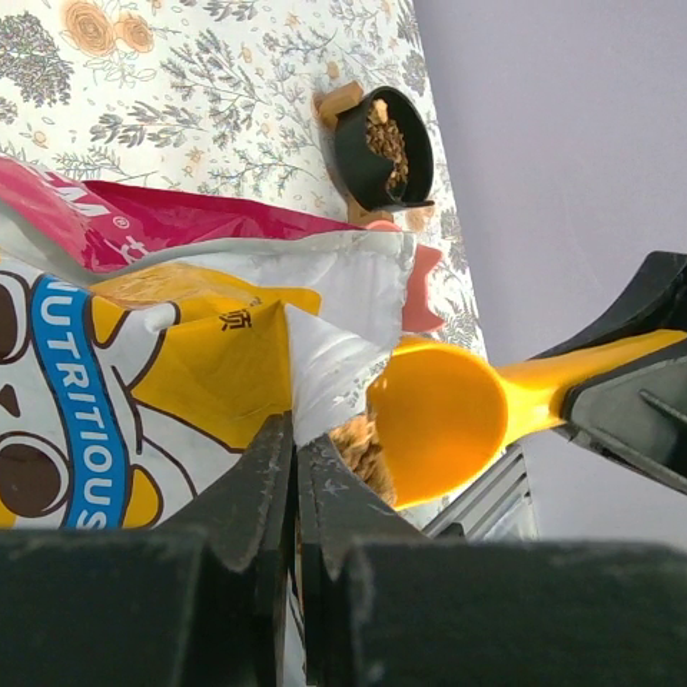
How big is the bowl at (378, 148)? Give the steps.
Real size: about 12.4 cm
Opposite edges: (372, 90), (391, 211)
Size in pixels = sqrt((391 - 372)^2 + (211 - 90)^2) = 122 px
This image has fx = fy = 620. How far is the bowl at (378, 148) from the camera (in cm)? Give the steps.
Depth = focal length * real size / size in pixels = 620 * 12.4 / 122 = 63.0 cm
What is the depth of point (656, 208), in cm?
71.7
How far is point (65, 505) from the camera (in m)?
0.161
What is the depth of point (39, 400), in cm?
16.2
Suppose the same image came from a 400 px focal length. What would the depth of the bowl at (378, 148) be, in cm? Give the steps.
Depth = focal length * real size / size in pixels = 400 * 12.4 / 122 = 40.7 cm
